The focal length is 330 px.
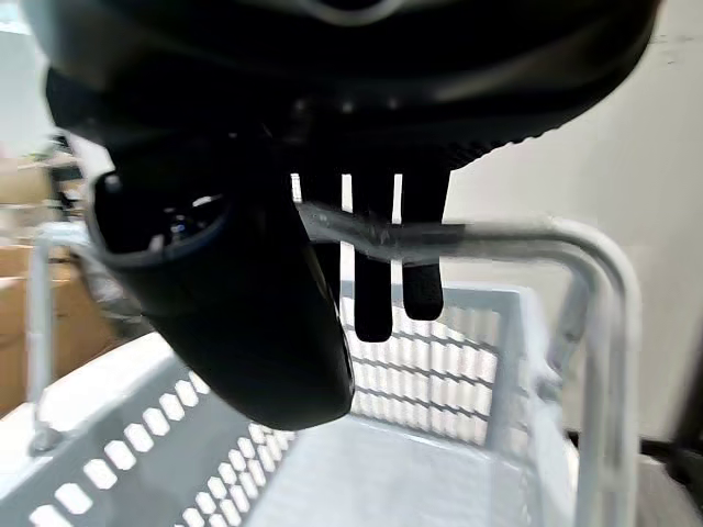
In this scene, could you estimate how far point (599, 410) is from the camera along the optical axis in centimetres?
10.9

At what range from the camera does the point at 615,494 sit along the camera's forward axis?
0.111 m

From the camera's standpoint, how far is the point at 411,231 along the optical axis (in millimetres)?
87

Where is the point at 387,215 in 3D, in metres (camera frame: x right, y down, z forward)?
(0.012, -0.019, 0.105)

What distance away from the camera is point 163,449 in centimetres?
23.3

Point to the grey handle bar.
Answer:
[494, 238]

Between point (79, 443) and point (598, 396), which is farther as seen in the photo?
point (79, 443)

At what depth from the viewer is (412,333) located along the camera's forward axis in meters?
0.339

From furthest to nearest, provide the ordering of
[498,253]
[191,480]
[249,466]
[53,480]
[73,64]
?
[249,466], [191,480], [53,480], [498,253], [73,64]

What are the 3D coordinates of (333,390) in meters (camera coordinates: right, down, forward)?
(-0.003, 0.024, 0.068)

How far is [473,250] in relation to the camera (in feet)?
0.295

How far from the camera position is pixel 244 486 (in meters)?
0.306

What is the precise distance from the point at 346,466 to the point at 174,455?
0.183m

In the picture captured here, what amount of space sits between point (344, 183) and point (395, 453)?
0.317 meters

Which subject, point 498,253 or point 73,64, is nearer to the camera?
point 73,64

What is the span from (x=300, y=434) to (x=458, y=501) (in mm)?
184

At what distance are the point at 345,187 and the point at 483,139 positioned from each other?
0.089 m

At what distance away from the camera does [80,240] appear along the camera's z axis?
15.7 cm
